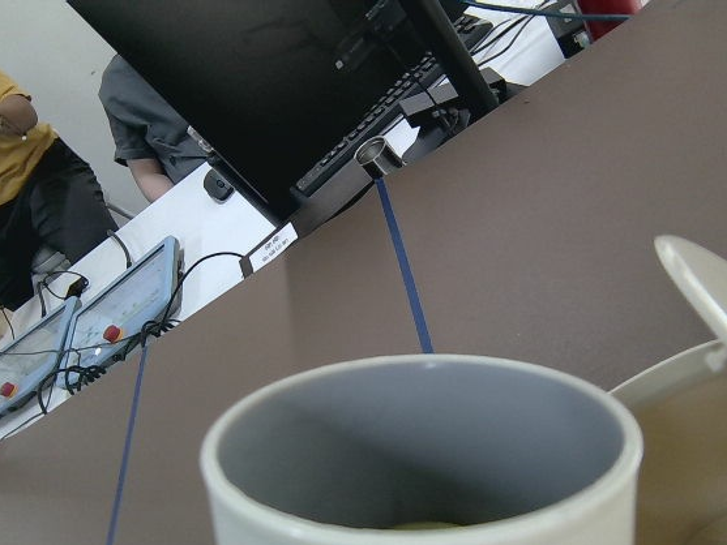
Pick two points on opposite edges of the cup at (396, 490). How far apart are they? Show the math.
Actual size ~ 7.1 cm
Endpoints: (208, 490), (634, 490)
Size in pixels = 634 - 208 = 426 px
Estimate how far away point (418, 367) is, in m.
0.14
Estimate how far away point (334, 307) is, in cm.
62.8
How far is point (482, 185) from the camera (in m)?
0.60
